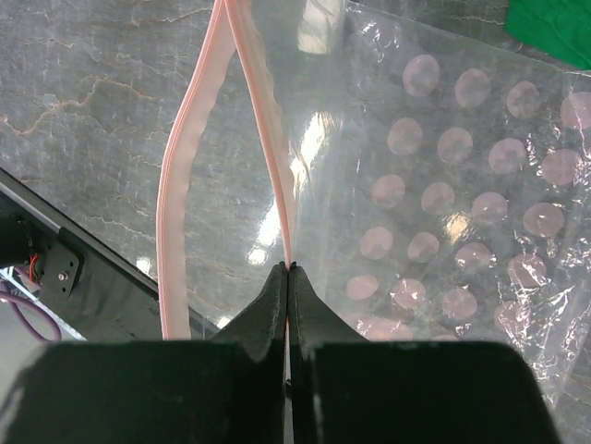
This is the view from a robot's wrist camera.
For the spot at (526, 163) and the spot at (400, 243), whose distance to the camera is larger?
spot at (400, 243)

how far between the spot at (576, 380) and the zip-top bag @ (462, 213)
Report lengths in cm.
16

depth from camera for the spot at (502, 211)
Report lengths in cm.
28

